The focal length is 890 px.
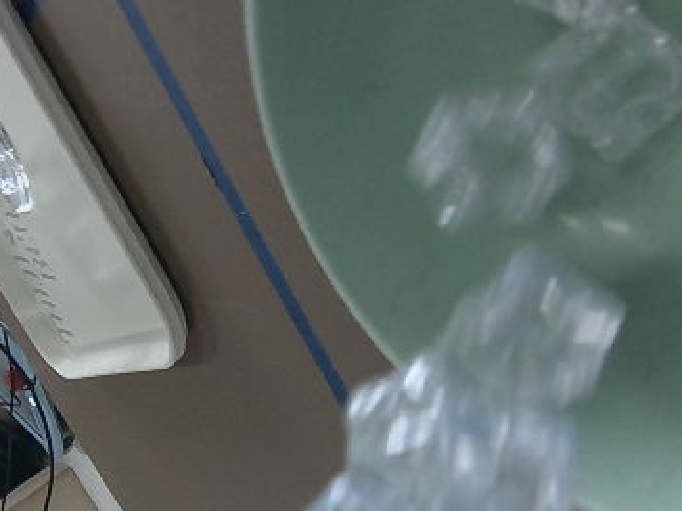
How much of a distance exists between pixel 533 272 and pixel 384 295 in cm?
2.9

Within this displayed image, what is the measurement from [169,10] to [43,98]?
0.104 m

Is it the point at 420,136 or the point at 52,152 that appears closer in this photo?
the point at 420,136

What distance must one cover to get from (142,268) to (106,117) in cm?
6.5

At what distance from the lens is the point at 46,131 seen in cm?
39.6

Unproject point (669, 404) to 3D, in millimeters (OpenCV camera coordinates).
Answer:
(59, 27, 167)

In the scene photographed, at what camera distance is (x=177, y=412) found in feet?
1.531

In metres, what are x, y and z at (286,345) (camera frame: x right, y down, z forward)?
(-0.021, 0.034, 0.339)

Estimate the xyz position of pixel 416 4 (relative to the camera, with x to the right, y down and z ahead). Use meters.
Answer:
(0.014, -0.046, 0.172)

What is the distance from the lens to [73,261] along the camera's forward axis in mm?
458

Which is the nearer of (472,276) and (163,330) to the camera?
(472,276)

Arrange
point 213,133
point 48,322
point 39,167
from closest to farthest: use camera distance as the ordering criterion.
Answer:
1. point 213,133
2. point 39,167
3. point 48,322

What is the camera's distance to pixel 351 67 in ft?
0.562

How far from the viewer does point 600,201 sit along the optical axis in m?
0.180

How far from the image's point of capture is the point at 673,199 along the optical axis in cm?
17.3

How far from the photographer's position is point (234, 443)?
42.7cm

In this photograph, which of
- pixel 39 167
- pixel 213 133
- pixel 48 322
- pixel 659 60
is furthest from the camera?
pixel 48 322

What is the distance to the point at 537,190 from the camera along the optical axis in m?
0.183

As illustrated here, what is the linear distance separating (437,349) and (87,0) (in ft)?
0.672

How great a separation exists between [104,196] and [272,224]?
0.338ft

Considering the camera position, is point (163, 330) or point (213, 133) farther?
point (163, 330)

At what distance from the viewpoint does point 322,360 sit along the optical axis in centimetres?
32.4

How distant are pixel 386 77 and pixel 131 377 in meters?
0.353
